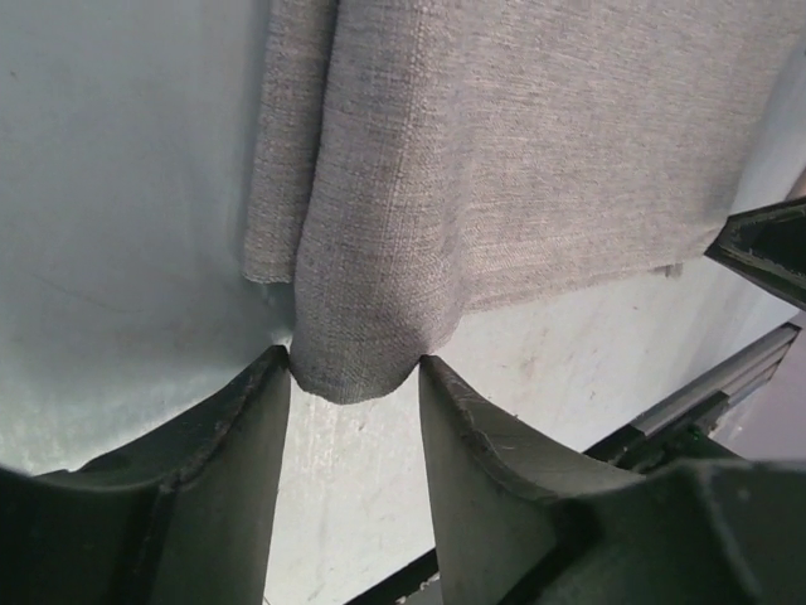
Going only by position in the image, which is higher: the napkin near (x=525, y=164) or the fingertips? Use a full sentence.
In the image, the napkin near (x=525, y=164) appears higher than the fingertips.

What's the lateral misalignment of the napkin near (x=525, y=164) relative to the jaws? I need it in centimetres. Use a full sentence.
Lining my fingers up with the napkin takes a sideways move of 5.5 cm right.

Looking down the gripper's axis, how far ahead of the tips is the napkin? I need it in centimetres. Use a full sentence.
The axial distance from the jaws to the napkin is 6.2 cm.

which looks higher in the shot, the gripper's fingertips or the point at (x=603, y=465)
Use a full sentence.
In the shot, the gripper's fingertips appear higher than the point at (x=603, y=465).

